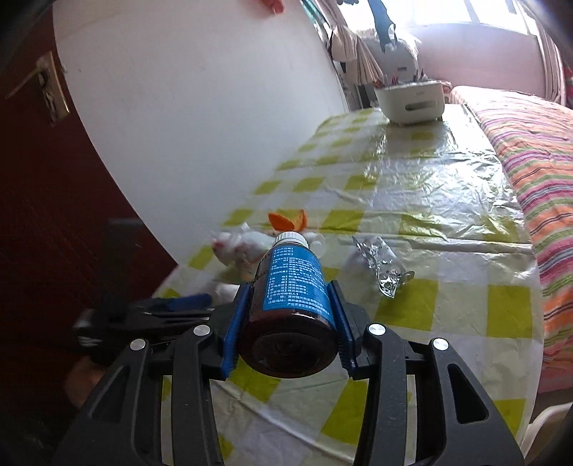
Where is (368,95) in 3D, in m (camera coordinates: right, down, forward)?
(0.737, -1.295, 1.625)

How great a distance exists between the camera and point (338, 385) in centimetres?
15.0

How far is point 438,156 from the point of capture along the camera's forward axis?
33.6cm

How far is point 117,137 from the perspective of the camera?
39.7 centimetres

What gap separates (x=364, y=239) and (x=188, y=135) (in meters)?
0.579

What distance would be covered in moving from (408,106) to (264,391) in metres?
0.664

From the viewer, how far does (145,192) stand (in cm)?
49.0

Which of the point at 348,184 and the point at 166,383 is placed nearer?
the point at 166,383

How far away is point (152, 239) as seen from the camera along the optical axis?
0.383 metres

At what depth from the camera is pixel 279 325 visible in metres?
0.078

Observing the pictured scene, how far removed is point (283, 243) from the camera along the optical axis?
14.0 cm

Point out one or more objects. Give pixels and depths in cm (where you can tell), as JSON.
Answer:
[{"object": "brown medicine bottle", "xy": [292, 287], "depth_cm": 9.4}, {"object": "foil blister pack", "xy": [383, 265], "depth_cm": 22.1}, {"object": "striped bed", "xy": [537, 161]}, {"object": "dark red door", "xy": [43, 179]}]

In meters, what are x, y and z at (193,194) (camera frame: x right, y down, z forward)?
(-0.283, -0.124, 0.606)

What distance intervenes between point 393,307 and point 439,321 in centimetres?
5.0

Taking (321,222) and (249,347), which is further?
(321,222)

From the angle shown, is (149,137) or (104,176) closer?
(104,176)

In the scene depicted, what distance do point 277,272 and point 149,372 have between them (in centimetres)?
7.5

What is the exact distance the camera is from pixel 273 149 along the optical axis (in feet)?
2.759
